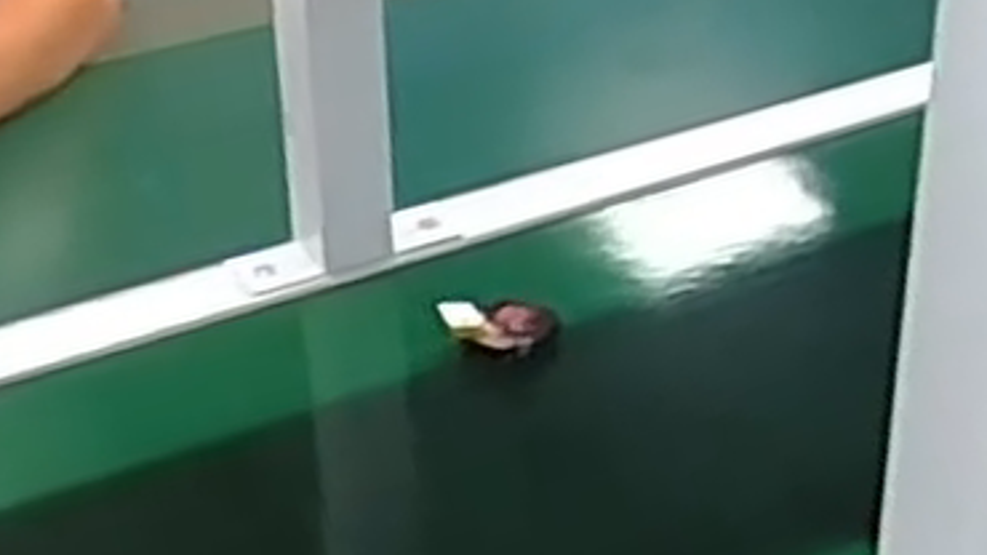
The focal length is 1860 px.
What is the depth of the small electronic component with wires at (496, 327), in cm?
88.3
